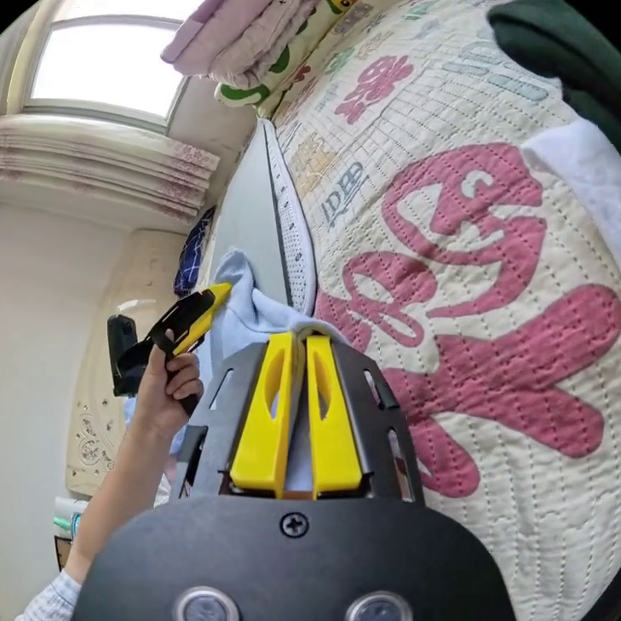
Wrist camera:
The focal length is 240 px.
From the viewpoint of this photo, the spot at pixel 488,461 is 93 millimeters away.
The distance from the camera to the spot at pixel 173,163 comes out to 1374 millimeters.
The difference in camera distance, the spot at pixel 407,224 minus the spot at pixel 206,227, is -1506 millimeters.
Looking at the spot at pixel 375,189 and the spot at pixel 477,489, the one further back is the spot at pixel 375,189.
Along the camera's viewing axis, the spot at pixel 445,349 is 134 millimeters out.
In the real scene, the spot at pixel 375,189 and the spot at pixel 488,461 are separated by 237 millimeters, point to point.
